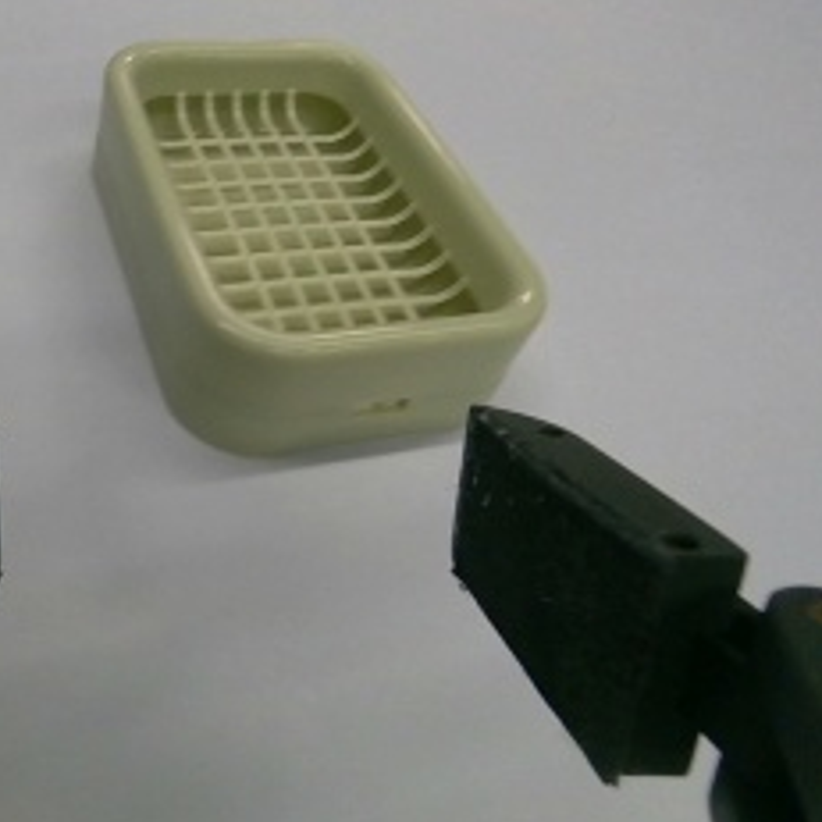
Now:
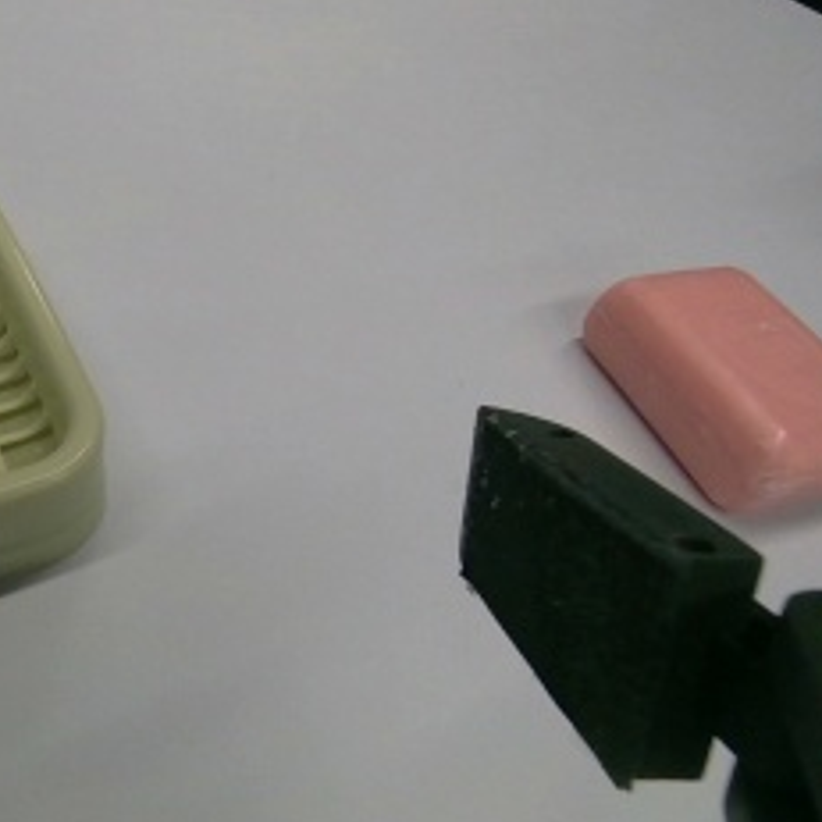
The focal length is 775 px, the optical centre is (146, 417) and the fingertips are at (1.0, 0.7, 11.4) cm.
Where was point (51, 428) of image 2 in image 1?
[469, 294]
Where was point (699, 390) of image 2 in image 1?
out of view
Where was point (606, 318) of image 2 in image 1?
out of view
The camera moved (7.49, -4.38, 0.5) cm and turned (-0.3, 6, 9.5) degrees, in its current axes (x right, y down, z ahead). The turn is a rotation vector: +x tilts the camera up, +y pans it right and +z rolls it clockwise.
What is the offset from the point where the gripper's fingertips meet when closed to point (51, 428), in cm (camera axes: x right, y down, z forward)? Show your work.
Same point in image 1: (469, 294)
Lens distortion: small
Without the rotation = (469, 294) rotated by (0.3, -6, -9.5) degrees = (354, 251)
Parallax in x = 354 − 51 = 303 px
Pixels from centre = 354 − 146 = 208 px
Depth = (focal length × move right − pixels from centre × move ahead) ÷ parallax = (775 × 7.49 − 208 × 0.5) ÷ 303 = (5804.75 − 104) ÷ 303 = 5700.75 ÷ 303 = 18.8 cm
Right of the camera = (x − centre x) × depth ÷ focal length = (51 − 146) × 18.8 ÷ 775 = -2.3 cm
Down from the camera = (y − centre y) × depth ÷ focal length = (428 − 417) × 18.8 ÷ 775 = 0.3 cm
Offset = (right, down, depth) − fingertips = (-2.3, 0.3, 18.8) − (1.0, 0.7, 11.4) = (-3.3, -0.4, 7.4) cm
Between the fingers? no
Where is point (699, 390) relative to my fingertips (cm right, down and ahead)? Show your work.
Same point in image 1: out of view, so can't triangulate
Depth by eye ≈ 21.7 cm
Right of the camera ≈ 15.7 cm
Down from the camera ≈ -0.8 cm
Offset = (right, down, depth) − fingertips = (15.7, -0.8, 21.7) − (1.0, 0.7, 11.4) = (14.7, -1.5, 10.3) cm
Between the fingers? no
